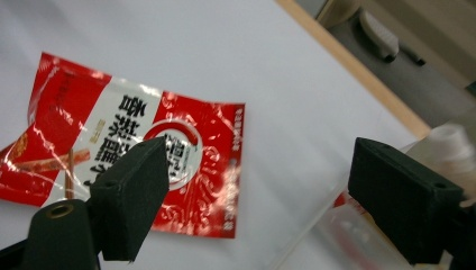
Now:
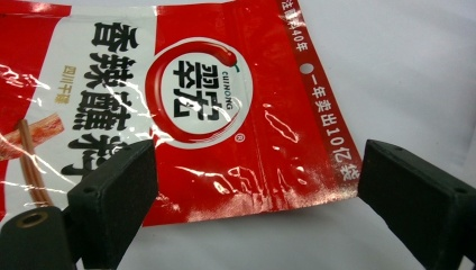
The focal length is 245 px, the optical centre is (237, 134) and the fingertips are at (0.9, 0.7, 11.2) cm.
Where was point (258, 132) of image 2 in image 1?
[193, 190]
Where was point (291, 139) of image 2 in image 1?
[208, 199]
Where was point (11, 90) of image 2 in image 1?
[68, 128]
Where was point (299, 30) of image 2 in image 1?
[237, 137]
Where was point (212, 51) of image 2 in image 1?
[186, 132]
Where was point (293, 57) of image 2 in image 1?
[228, 152]
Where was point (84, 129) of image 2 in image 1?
[100, 161]
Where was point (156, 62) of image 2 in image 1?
[152, 129]
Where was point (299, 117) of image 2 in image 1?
[217, 188]
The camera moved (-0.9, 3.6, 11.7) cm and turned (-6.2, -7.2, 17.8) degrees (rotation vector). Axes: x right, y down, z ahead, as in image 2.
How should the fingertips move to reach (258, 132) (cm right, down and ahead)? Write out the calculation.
In image 1: (193, 190)
Lens distortion: small
Corrected for the turn = (193, 190) rotated by (6.2, 7.2, -17.8) degrees = (239, 168)
Disparity in y = 168 − 132 = 36 px
Pixels from centre = 168 − 134 = 34 px
Depth = (focal length × move down − pixels from centre × move ahead) / disparity = (245 × 3.6 − 34 × 11.7) / 36 = (882 − 397.8) / 36 = 484.2 / 36 = 13.4 cm
Right of the camera = (x − centre x) × depth / focal length = (258 − 237) × 13.4 / 245 = 1.1 cm
Down from the camera = (y − centre y) × depth / focal length = (132 − 134) × 13.4 / 245 = -0.1 cm
From the fingertips = (right, down, depth) − fingertips = (1.1, -0.1, 13.4) − (0.9, 0.7, 11.2) = (0.2, -0.8, 2.2) cm
Between the fingers? no
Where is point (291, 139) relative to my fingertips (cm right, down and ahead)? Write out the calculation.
In image 1: (208, 199)
Lens distortion: small
Corrected for the turn = (208, 199) rotated by (6.2, 7.2, -17.8) degrees = (255, 172)
Disparity in x = 255 − 291 = -36 px
Pixels from centre = 255 − 237 = 18 px
Depth = (focal length × move right − pixels from centre × move ahead) / disparity = (245 × (-0.9) − 18 × 11.7) / (-36) = (-220.5 − 210.6) / (-36) = -431.1 / (-36) = 12.0 cm
Right of the camera = (x − centre x) × depth / focal length = (291 − 237) × 12.0 / 245 = 2.6 cm
Down from the camera = (y − centre y) × depth / focal length = (139 − 134) × 12.0 / 245 = 0.2 cm
From the fingertips = (right, down, depth) − fingertips = (2.6, 0.2, 12.0) − (0.9, 0.7, 11.2) = (1.7, -0.5, 0.8) cm
Between the fingers? maybe
